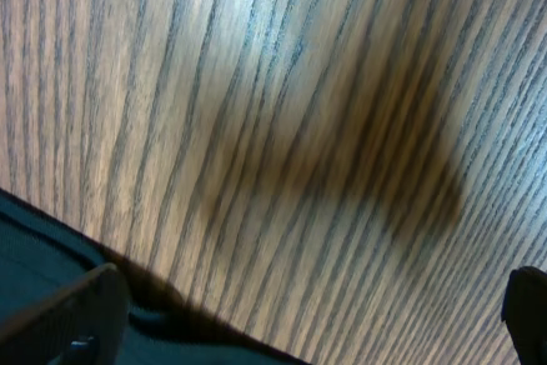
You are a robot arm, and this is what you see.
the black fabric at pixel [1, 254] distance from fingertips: 12.7 centimeters.
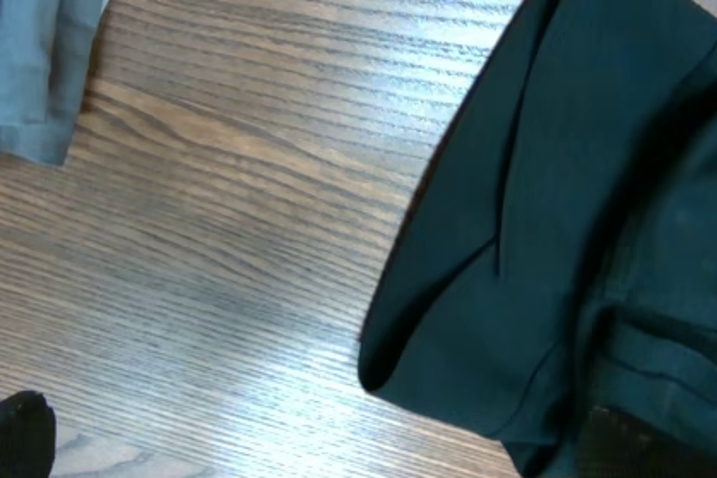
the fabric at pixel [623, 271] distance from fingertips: 19.2 centimeters.
